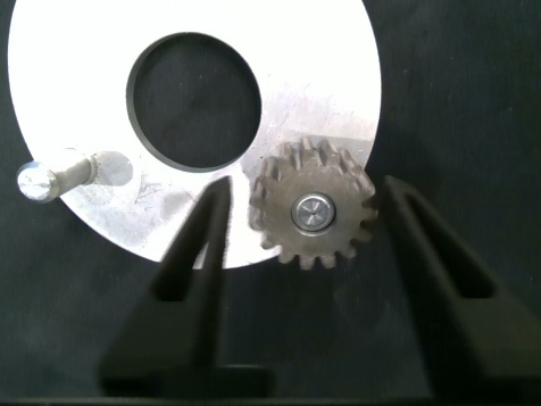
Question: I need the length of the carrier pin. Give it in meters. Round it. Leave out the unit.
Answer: 0.03

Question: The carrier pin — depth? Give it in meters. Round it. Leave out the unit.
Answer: 0.14

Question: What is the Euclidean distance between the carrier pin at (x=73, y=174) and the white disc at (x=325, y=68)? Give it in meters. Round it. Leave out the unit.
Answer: 0.10

